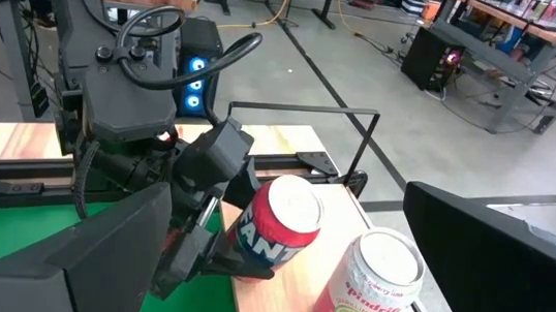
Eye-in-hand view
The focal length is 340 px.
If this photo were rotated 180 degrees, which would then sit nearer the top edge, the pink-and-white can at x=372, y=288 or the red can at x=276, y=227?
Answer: the pink-and-white can
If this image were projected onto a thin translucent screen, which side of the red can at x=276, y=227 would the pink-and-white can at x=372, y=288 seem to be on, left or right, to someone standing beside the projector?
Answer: right
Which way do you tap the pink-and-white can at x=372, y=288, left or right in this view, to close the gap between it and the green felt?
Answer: left
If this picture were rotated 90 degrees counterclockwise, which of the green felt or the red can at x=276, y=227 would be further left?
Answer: the red can
